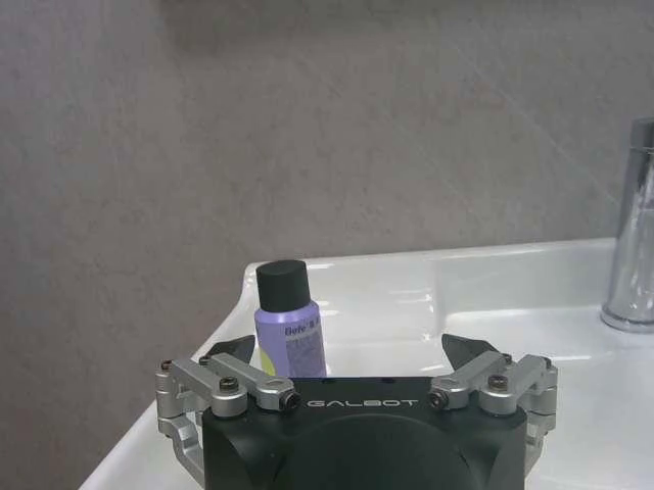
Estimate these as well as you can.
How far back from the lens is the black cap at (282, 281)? ~25.9 cm.
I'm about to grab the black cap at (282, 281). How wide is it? ~3.2 cm.
